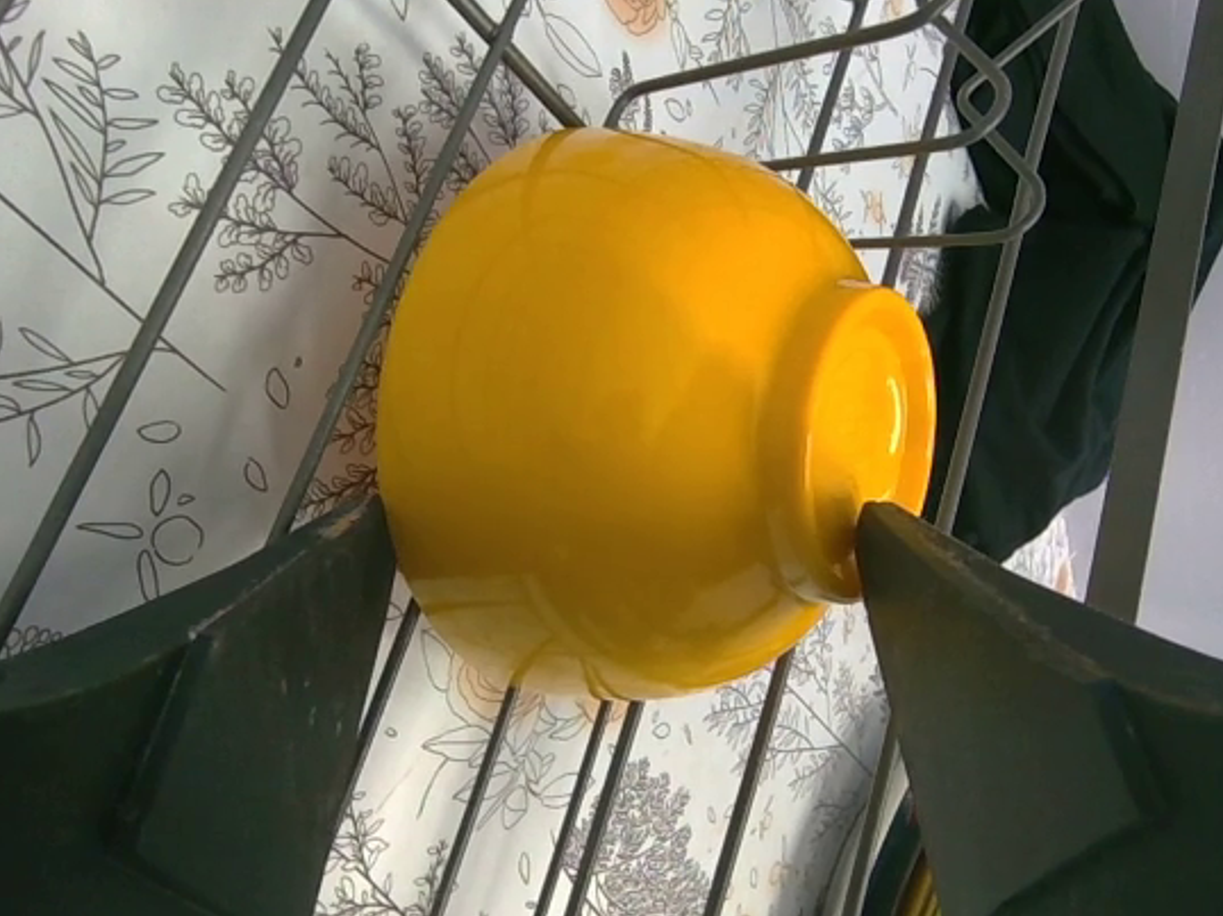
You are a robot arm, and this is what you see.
Q1. Would the yellow bowl located at <653, 382> go between two walls 20 centimetres apart? (yes/no)
A1. Yes

